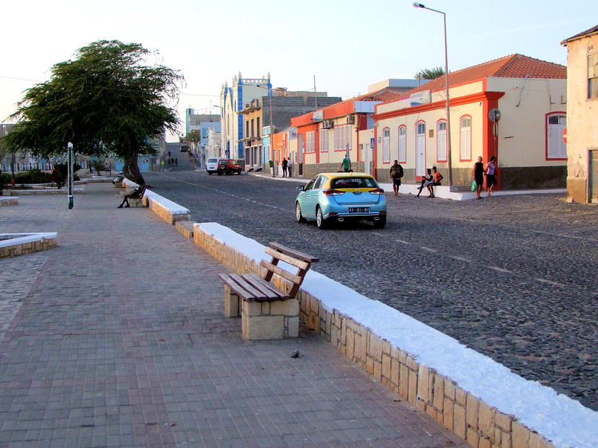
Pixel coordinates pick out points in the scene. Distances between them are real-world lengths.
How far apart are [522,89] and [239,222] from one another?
1783cm

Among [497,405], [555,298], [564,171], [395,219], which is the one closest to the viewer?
[497,405]

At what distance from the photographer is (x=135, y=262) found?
38.4ft

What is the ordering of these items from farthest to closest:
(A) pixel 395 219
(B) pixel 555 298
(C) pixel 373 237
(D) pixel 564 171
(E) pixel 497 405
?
1. (D) pixel 564 171
2. (A) pixel 395 219
3. (C) pixel 373 237
4. (B) pixel 555 298
5. (E) pixel 497 405

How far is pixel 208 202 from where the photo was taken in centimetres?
2916

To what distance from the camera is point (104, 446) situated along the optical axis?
407 cm

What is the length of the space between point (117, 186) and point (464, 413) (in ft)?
145

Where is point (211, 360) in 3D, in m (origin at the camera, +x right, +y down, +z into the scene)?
(-0.73, 1.14, 5.88)

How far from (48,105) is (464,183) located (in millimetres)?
23614

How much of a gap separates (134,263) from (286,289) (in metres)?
5.31

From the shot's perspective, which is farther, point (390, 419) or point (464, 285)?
point (464, 285)

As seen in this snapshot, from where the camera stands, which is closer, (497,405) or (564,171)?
(497,405)

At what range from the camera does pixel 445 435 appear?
4112mm

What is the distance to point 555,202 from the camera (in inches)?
975

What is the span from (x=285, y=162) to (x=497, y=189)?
28764 mm

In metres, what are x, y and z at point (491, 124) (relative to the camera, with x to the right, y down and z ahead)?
(8.74, -4.49, 31.18)

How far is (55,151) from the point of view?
3986 cm

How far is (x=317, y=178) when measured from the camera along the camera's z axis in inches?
742

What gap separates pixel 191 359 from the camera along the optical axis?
590cm

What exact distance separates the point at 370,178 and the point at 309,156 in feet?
133

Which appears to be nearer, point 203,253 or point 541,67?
point 203,253

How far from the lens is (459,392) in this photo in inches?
159

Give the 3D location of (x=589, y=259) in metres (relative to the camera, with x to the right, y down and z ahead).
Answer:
(4.92, 0.61, 11.66)
